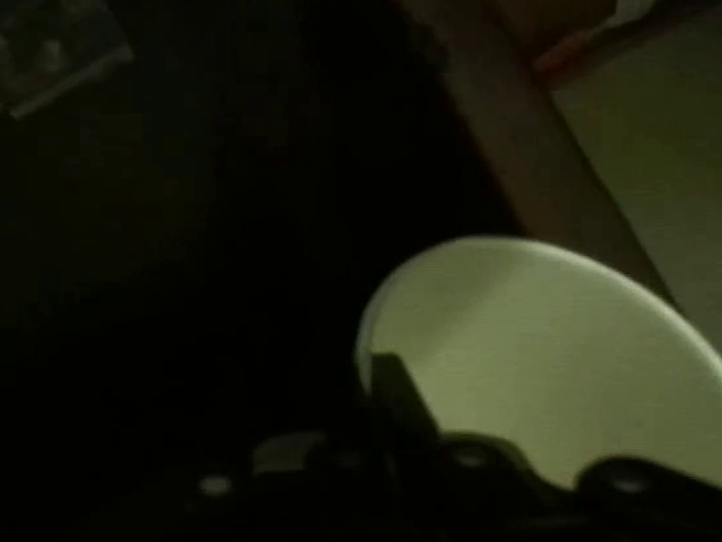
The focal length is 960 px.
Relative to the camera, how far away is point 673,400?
0.201 metres

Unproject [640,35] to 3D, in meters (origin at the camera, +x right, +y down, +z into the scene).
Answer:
(0.308, -0.265, 1.169)

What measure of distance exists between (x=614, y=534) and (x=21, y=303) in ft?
0.799

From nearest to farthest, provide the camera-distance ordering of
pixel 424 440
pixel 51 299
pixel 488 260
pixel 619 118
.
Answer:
pixel 424 440
pixel 488 260
pixel 51 299
pixel 619 118

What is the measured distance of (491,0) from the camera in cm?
22.8

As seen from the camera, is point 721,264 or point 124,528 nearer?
point 124,528

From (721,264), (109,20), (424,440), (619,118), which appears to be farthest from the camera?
(619,118)

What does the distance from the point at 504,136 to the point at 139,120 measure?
0.123m

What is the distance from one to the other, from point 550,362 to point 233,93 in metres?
0.138

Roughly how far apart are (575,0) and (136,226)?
102.2cm

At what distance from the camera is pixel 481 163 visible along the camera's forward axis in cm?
22.0

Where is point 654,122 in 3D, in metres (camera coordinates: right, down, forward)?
(0.281, -0.145, 1.014)

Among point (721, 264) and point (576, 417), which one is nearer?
point (576, 417)

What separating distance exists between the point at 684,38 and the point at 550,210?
38.34 inches

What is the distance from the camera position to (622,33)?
1206 mm

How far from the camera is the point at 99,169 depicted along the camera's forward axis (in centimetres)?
29.4

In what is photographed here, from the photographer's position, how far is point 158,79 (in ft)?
0.937

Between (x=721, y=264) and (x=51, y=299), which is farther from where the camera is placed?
(x=721, y=264)

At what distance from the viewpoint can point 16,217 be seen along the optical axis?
0.962ft

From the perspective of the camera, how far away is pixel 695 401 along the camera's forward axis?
199 mm

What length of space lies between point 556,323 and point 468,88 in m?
0.056

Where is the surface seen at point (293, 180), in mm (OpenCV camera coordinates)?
(-23, -30, 316)

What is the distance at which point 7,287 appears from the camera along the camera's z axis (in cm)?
30.4
